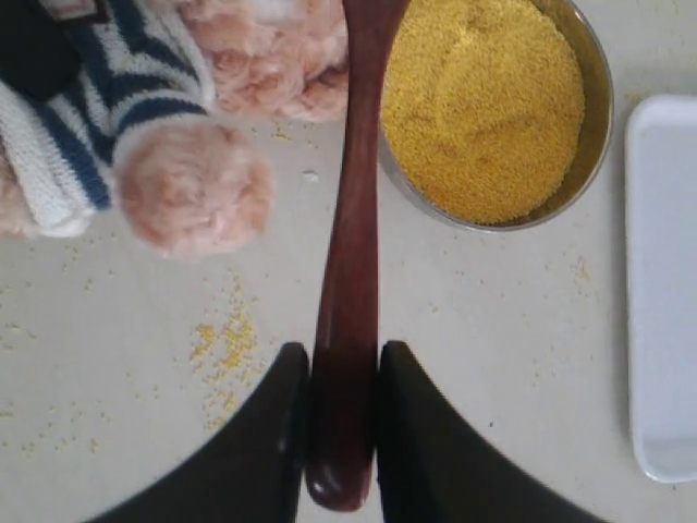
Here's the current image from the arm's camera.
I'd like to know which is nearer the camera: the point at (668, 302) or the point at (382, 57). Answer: Pretty sure it's the point at (382, 57).
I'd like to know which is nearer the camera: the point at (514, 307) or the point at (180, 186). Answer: Pretty sure it's the point at (180, 186).
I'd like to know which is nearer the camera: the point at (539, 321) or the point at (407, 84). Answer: Pretty sure it's the point at (407, 84).
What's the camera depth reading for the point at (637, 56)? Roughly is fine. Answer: Estimated at 38 centimeters.
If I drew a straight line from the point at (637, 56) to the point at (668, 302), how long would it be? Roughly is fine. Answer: Roughly 18 centimeters.
